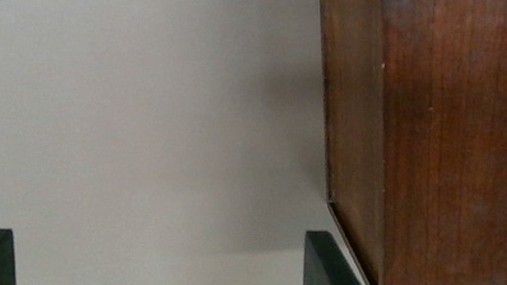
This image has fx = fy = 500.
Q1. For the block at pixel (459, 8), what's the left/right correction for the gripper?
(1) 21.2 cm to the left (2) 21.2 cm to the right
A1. (2) 21.2 cm to the right

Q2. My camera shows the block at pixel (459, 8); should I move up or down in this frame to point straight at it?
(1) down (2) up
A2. (2) up

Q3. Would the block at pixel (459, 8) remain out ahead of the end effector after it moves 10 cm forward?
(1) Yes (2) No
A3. (1) Yes

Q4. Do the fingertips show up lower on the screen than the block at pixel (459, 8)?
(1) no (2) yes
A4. (2) yes

